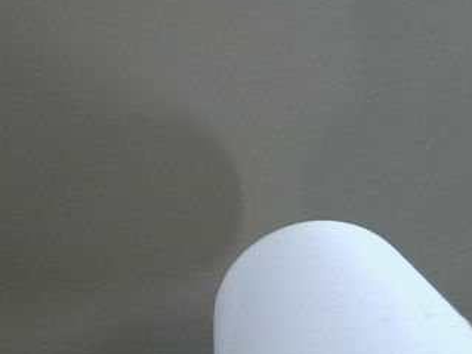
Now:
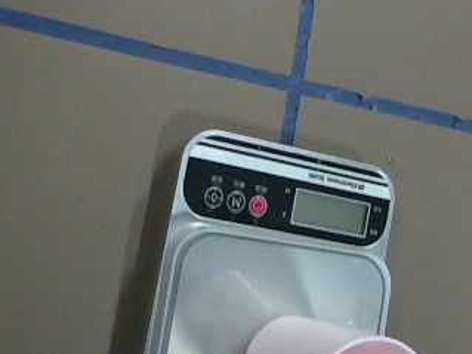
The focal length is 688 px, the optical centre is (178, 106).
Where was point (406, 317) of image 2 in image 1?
out of view
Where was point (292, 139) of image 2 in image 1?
out of view
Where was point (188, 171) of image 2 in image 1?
out of view
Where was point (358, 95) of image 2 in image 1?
out of view
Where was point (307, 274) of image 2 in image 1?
out of view
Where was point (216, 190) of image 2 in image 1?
out of view
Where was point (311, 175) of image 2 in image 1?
out of view
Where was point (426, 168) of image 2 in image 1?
out of view
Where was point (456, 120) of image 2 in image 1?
out of view
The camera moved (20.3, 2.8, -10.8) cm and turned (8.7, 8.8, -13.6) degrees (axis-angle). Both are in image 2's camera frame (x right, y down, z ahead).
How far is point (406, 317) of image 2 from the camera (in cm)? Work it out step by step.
In image 1: out of view, so can't triangulate
Depth by eye ≈ 47.1 cm
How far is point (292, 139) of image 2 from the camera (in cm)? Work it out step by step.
In image 1: out of view, so can't triangulate
Depth by eye ≈ 44.6 cm
